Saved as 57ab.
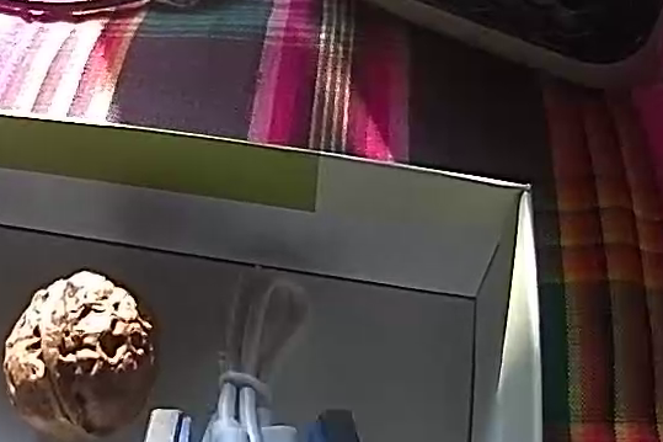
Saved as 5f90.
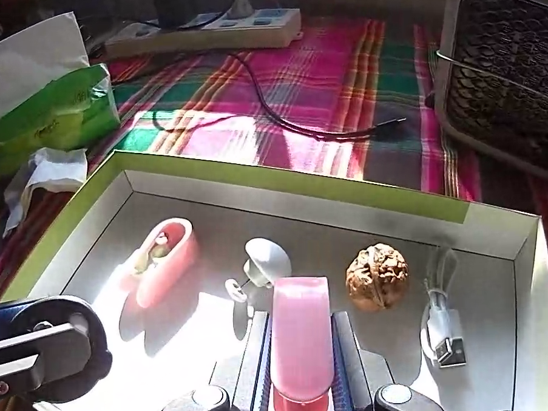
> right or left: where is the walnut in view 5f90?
right
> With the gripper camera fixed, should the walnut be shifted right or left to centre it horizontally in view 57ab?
right
